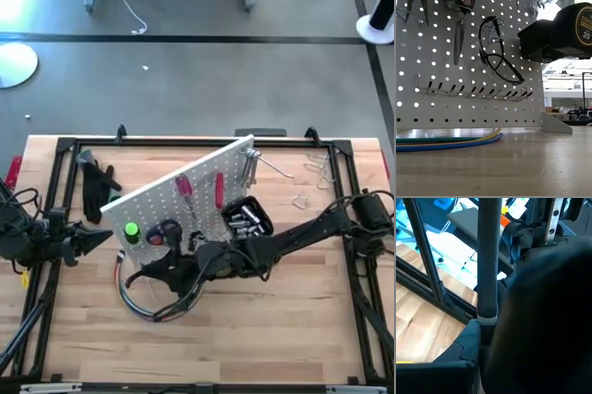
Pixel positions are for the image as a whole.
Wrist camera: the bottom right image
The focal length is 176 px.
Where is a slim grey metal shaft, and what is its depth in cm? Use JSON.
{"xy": [488, 258], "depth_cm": 8.9}
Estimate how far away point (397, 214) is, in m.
2.42
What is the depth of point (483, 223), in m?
0.09
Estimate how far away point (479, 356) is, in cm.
6.7
